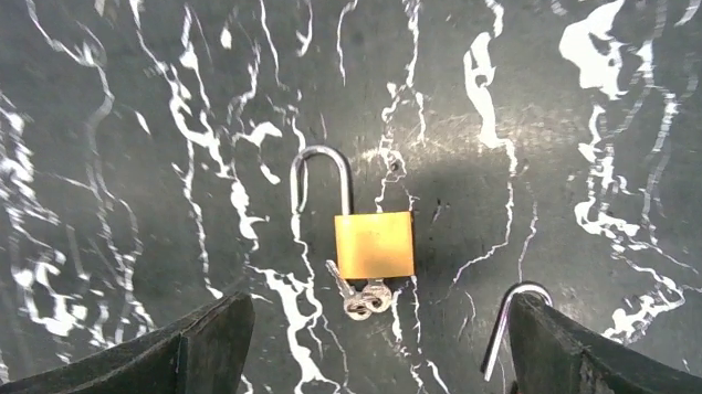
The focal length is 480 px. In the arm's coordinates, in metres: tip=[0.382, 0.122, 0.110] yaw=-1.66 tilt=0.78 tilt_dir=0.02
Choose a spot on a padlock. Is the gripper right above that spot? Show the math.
Padlock: pixel (372, 235)
Where the gripper would land: (401, 267)
Error right in the picture ≈ -0.013 m
Error up in the picture ≈ 0.016 m
Picture right, in the arm's axes = (cos(yaw), sin(yaw)) = (cos(-1.66), sin(-1.66)) = (-0.089, -0.996)
Picture up, in the arm's axes = (-sin(yaw), cos(yaw)) = (0.996, -0.089)
Move = error right × picture right + error up × picture up = -0.013 × (-0.089, -0.996) + 0.016 × (0.996, -0.089) = (0.017, 0.012) m
New position = tip + move = (0.382, 0.122) + (0.017, 0.012) = (0.399, 0.134) m
Distance to move = √(0.017² + 0.012²) = 0.021 m
Lined up (within 0.02 m)? 0.021 ≥ 0.02, so no
